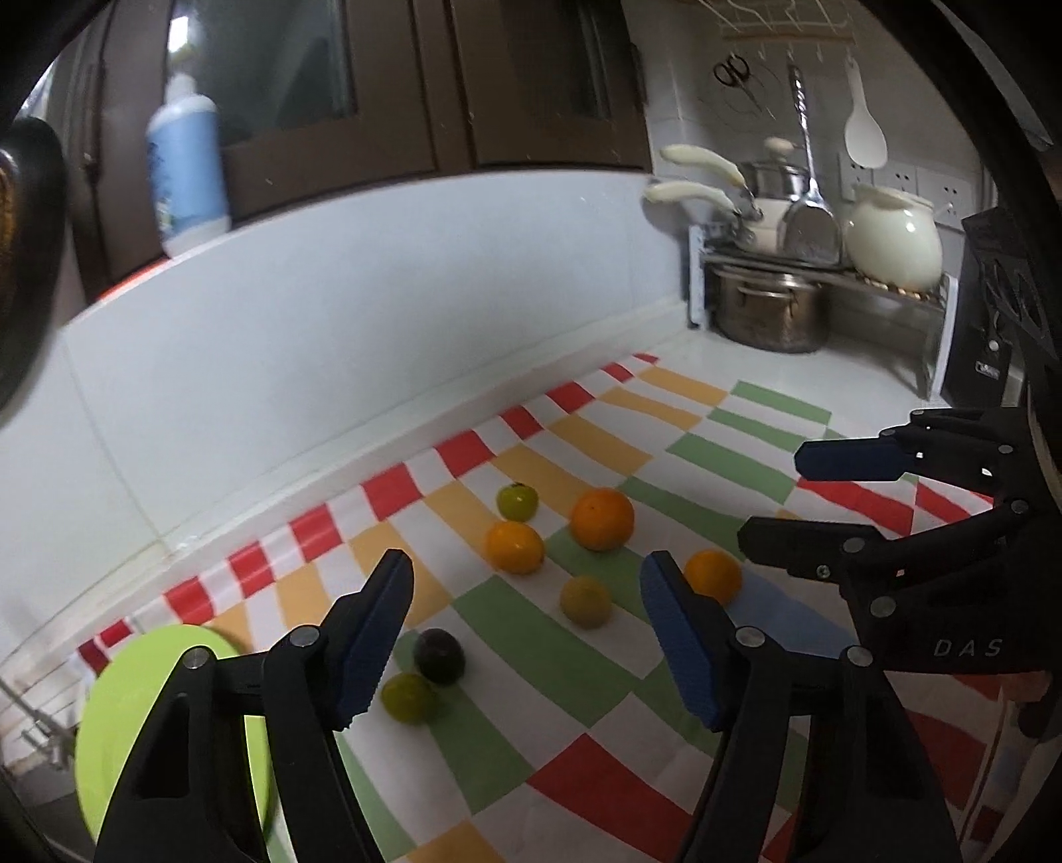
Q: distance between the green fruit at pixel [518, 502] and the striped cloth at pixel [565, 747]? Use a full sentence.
The straight-line distance between the green fruit at pixel [518, 502] and the striped cloth at pixel [565, 747] is 16.6 centimetres.

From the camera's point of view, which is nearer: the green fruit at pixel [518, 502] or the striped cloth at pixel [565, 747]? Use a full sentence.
Between the green fruit at pixel [518, 502] and the striped cloth at pixel [565, 747], the one more in the foreground is the striped cloth.

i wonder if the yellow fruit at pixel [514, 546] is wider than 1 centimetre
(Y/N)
Y.

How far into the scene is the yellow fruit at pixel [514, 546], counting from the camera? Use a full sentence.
The yellow fruit at pixel [514, 546] has a depth from the camera of 24.1 centimetres.

